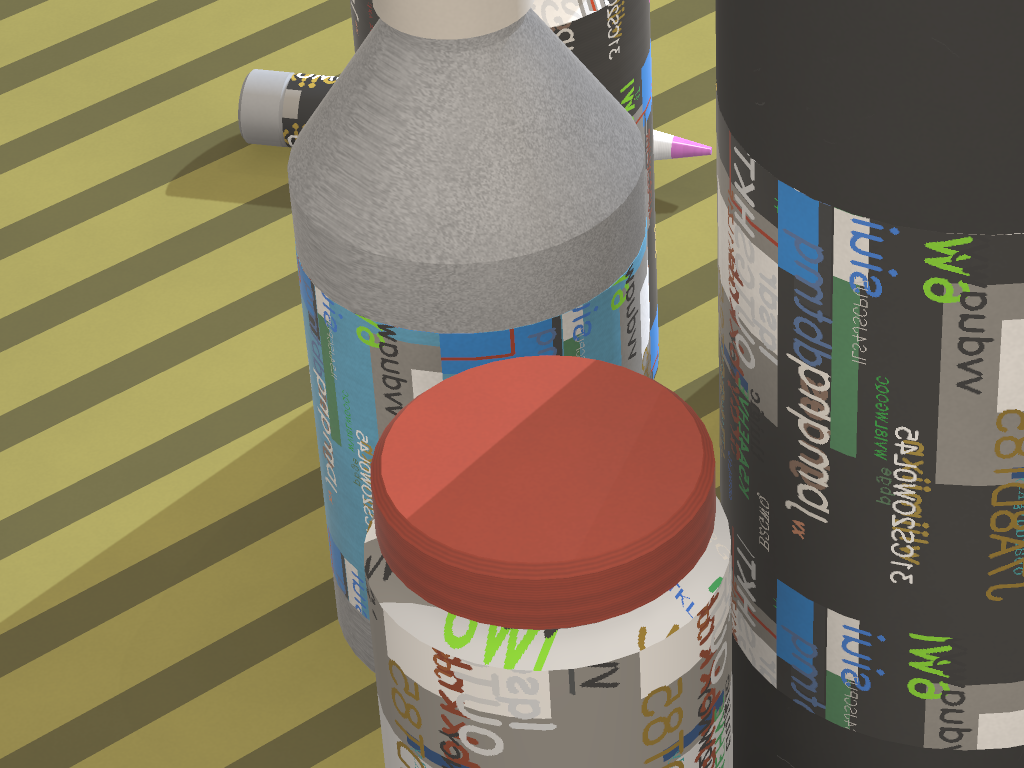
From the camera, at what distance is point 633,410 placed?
0.55m

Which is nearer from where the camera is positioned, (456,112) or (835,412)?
(835,412)

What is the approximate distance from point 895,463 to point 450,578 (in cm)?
7.8

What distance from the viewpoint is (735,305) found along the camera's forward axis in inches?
21.67

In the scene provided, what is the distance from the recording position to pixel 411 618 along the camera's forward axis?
0.54 metres

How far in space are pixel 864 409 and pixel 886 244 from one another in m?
0.04

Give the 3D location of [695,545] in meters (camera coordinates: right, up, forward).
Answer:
(0.031, -0.027, 0.533)

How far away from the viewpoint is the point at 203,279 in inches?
30.19

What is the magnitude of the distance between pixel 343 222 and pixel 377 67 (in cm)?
2.9

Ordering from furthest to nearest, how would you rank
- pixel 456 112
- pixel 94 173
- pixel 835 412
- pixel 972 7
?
pixel 94 173, pixel 456 112, pixel 835 412, pixel 972 7

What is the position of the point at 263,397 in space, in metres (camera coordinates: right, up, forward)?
(-0.057, -0.003, 0.730)

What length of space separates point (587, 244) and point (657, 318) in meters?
0.13

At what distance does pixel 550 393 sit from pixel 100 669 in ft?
0.51

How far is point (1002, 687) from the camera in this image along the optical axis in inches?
22.29

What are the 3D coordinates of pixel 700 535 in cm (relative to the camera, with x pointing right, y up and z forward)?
(3.2, -2.5, 53.4)

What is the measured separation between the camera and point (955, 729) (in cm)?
57.3

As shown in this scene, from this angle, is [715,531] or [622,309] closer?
[715,531]

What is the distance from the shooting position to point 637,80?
2.174 ft

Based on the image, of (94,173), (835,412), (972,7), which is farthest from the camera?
(94,173)

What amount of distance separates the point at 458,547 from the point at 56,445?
21.9cm

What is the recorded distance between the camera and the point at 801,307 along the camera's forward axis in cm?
53.0

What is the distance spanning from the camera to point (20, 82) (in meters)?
0.84

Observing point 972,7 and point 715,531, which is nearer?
point 972,7
